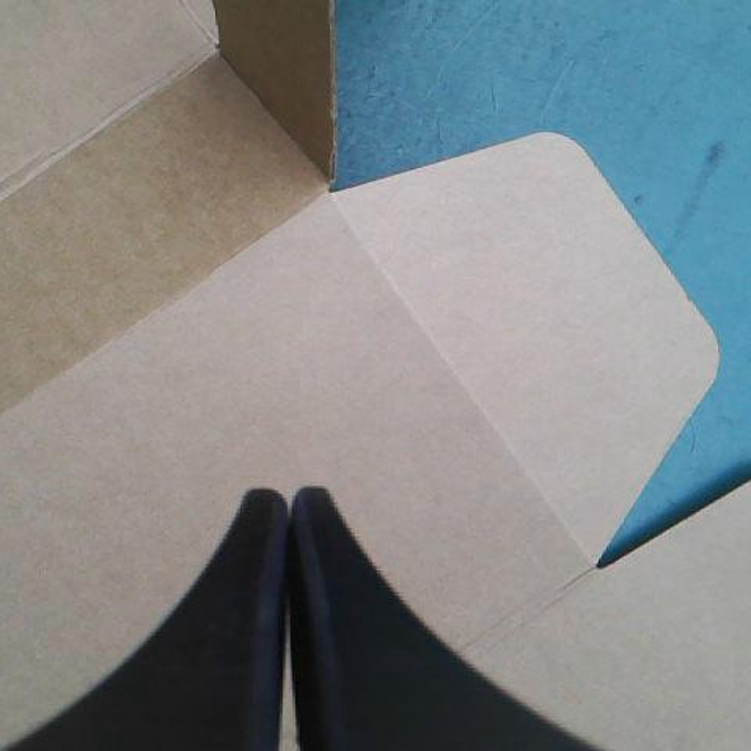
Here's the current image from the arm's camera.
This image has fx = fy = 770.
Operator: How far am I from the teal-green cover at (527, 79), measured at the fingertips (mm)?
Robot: 287 millimetres.
